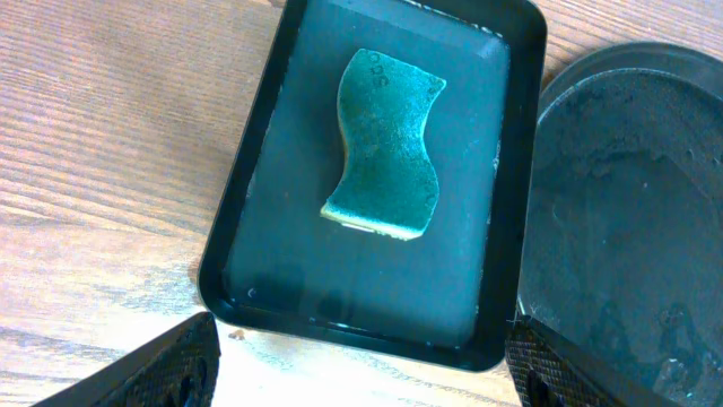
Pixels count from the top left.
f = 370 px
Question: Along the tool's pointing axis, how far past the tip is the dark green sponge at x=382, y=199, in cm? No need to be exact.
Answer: 14 cm

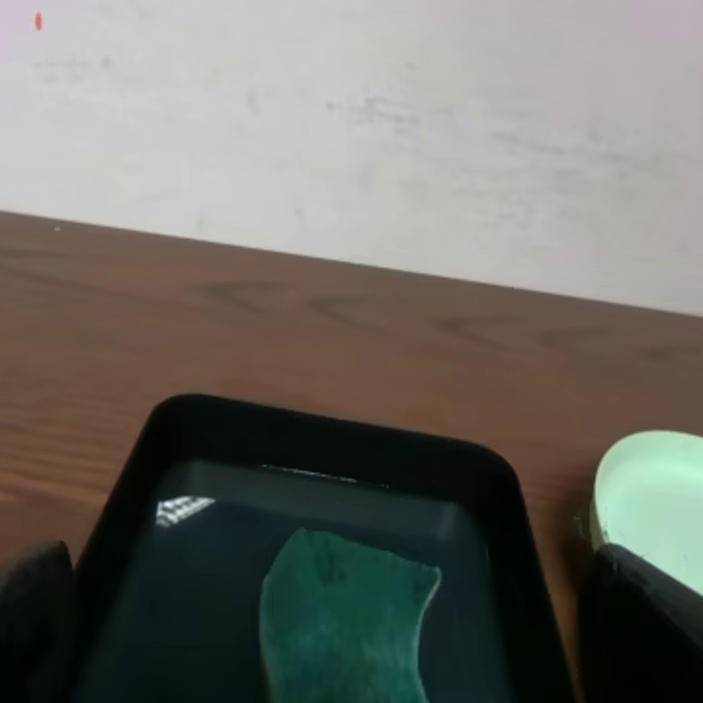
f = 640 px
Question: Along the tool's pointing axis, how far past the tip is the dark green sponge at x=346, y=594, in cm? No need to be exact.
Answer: 12 cm

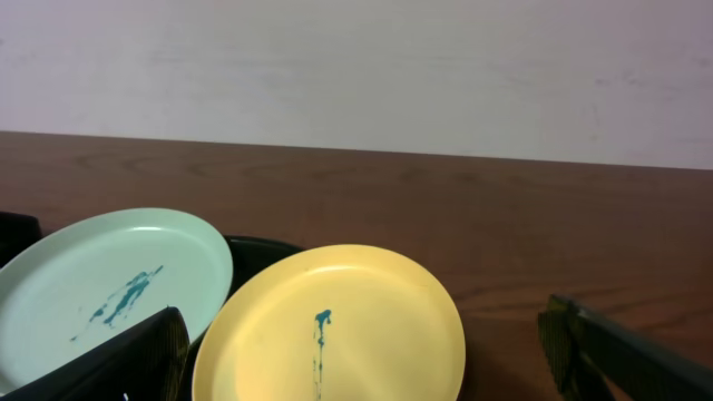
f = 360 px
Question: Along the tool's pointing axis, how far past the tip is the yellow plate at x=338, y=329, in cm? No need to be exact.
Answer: 13 cm

